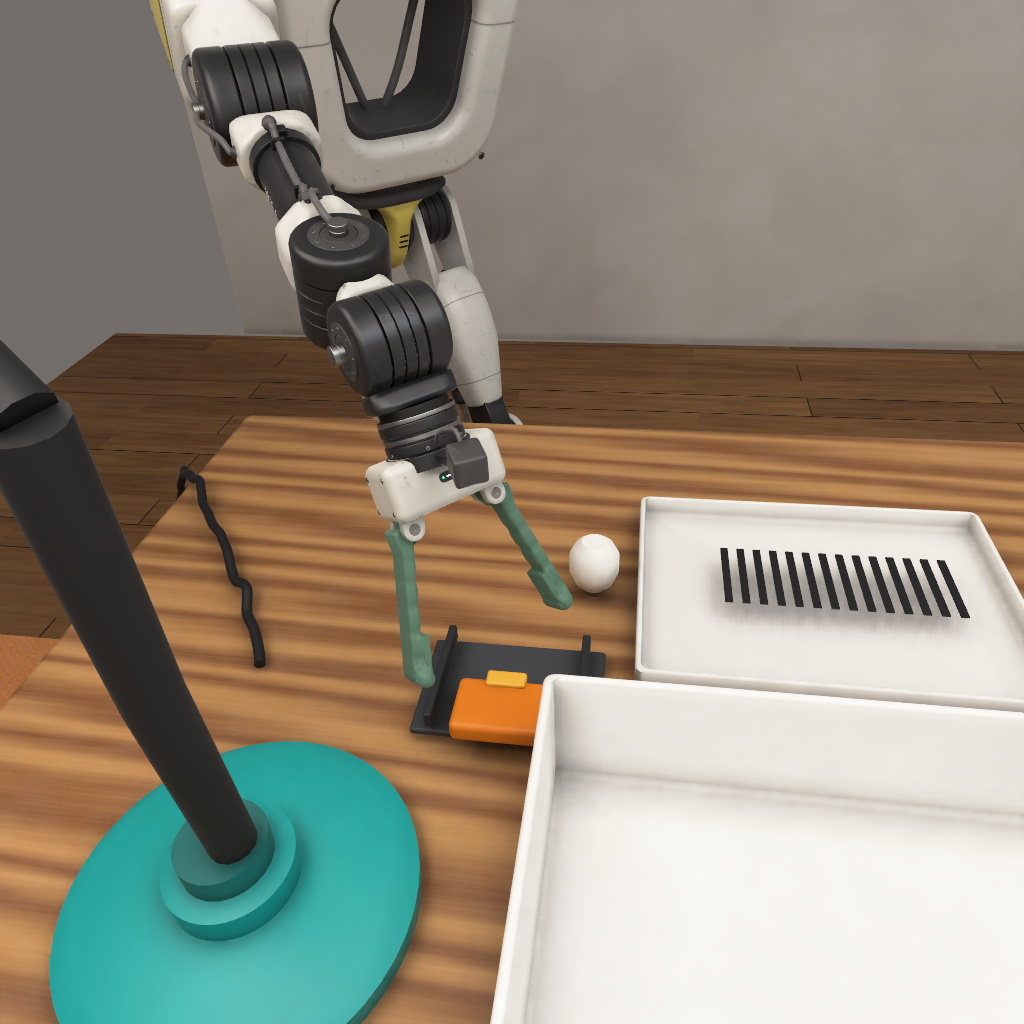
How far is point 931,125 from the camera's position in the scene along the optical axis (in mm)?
2568

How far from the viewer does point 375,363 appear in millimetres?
555

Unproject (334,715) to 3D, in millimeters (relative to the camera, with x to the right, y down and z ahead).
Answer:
(-176, 202, 780)

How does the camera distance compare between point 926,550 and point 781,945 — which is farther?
point 926,550

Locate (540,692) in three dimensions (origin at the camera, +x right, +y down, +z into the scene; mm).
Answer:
(26, 167, 730)

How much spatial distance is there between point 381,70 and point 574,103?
677 mm

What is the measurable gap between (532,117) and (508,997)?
9.241ft

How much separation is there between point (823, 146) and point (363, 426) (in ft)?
7.207

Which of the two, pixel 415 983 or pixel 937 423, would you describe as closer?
pixel 415 983

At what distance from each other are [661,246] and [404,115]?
1.837 meters

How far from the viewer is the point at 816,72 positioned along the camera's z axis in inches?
99.59

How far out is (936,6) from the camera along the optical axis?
2384 mm

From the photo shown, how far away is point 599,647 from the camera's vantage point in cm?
83.7

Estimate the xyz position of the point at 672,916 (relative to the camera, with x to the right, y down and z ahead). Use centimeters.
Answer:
(12.2, 30.7, 59.8)

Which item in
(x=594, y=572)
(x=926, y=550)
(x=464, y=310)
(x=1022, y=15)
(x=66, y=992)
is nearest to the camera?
(x=66, y=992)

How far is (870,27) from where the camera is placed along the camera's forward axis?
8.001 ft

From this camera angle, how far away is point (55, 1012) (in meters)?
0.554

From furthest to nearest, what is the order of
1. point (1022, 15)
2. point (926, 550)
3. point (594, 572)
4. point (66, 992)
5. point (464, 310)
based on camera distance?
point (1022, 15), point (464, 310), point (926, 550), point (594, 572), point (66, 992)

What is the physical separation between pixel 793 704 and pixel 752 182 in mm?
2580

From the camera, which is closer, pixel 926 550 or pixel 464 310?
pixel 926 550

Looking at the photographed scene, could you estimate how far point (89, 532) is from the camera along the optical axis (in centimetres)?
33.5

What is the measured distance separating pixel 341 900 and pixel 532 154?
2.716 meters

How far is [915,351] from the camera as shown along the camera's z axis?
2.973m
